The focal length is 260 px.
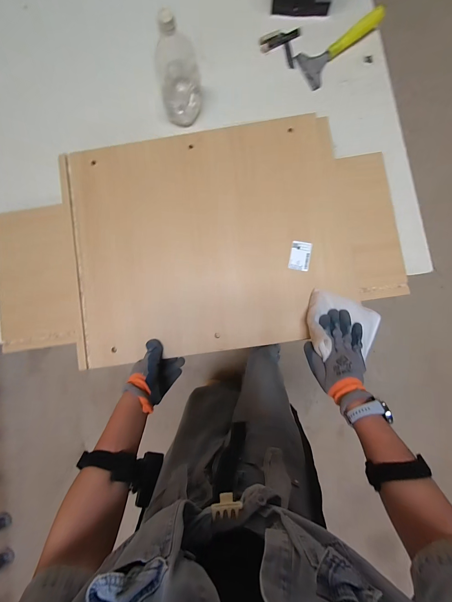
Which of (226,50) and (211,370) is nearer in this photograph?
(226,50)

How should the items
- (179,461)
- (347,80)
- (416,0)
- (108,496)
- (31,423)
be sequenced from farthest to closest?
(416,0), (31,423), (347,80), (179,461), (108,496)

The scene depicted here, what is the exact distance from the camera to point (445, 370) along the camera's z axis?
1612 mm

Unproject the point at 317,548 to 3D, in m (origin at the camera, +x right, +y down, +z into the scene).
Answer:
(0.081, 0.220, 0.227)

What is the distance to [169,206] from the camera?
57.0 cm

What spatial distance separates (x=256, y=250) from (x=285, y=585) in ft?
1.55

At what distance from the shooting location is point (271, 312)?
1.744 feet

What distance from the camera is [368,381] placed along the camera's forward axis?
1.95m

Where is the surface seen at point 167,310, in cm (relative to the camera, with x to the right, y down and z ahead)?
(-12.8, 2.2, 55.8)

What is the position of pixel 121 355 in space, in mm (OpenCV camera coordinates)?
(-221, 115, 543)

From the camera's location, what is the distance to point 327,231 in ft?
1.81

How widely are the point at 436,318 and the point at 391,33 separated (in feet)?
5.81

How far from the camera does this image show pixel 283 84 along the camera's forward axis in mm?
630

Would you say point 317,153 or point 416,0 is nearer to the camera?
point 317,153

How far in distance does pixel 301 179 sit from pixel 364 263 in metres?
0.23

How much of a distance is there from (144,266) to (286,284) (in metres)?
0.31

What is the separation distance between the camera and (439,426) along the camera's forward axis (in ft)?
5.42

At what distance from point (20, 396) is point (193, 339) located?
1238 mm

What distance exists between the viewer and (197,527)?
29.8 cm

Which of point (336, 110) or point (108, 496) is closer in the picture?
point (108, 496)

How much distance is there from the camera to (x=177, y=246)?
22.52 inches

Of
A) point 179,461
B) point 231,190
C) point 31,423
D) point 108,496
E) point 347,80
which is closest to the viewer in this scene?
point 108,496

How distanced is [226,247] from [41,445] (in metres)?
1.53
